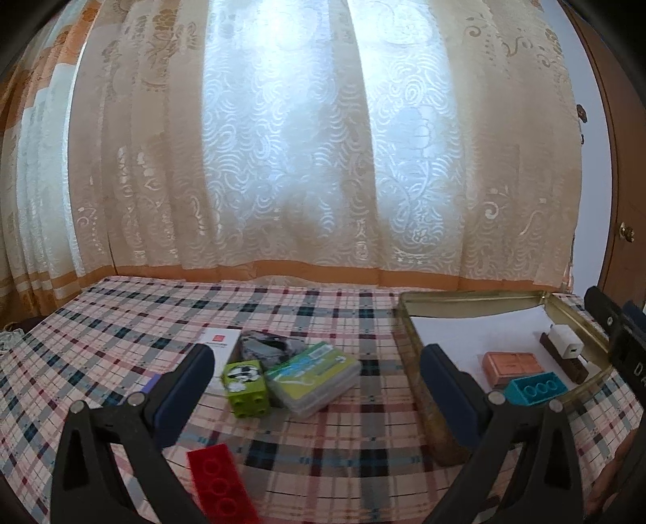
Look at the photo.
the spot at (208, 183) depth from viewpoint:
13.6 inches
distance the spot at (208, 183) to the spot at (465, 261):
17.6 inches
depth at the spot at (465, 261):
14.7 inches
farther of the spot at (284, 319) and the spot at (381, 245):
the spot at (381, 245)
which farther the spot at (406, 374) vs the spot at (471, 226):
the spot at (471, 226)
